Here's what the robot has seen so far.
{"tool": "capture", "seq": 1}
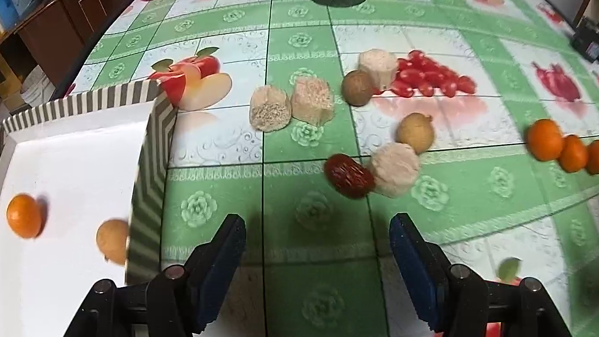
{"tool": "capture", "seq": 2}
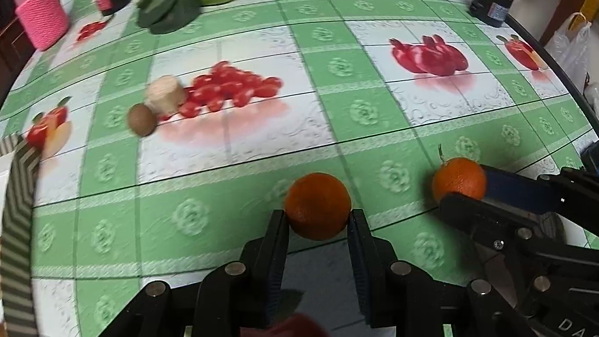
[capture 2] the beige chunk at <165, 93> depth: 16.6cm
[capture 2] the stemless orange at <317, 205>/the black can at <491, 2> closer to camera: The stemless orange
